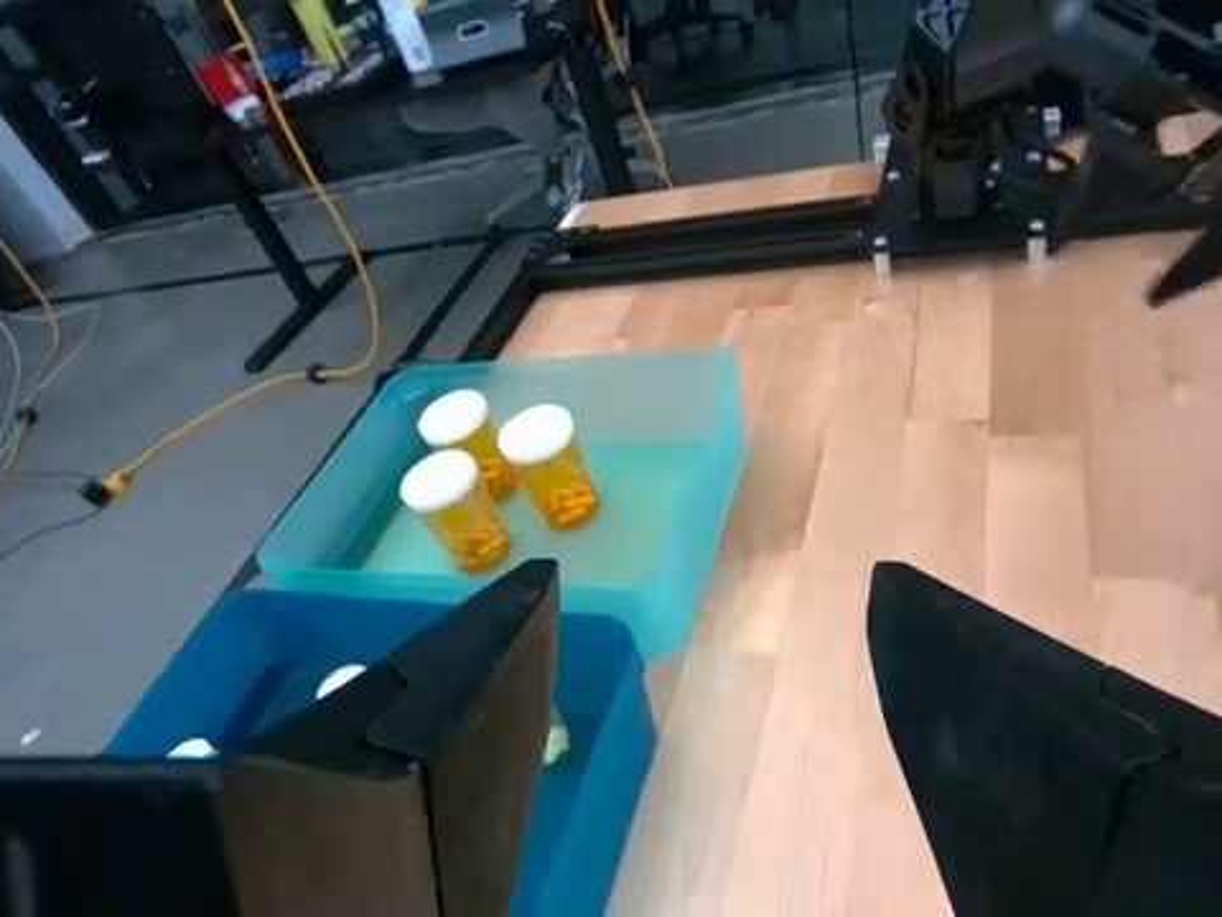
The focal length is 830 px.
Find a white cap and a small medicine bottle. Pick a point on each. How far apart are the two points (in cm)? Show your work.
White cap: pixel (533, 436), depth ≈ 48.4 cm
Small medicine bottle: pixel (441, 487), depth ≈ 47.2 cm
Difference in the image plane ≈ 5.9 cm
Depth difference = 48.4 − 47.2 = 1.2 cm
Total distance = √(difference in the image plane² + depth difference²) = √(5.9² + 1.2²) = 6.0 cm
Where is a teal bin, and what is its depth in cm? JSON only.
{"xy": [658, 408], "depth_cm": 53.4}
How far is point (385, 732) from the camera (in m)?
0.064
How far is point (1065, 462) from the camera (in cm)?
44.2
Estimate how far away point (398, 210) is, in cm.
370.8
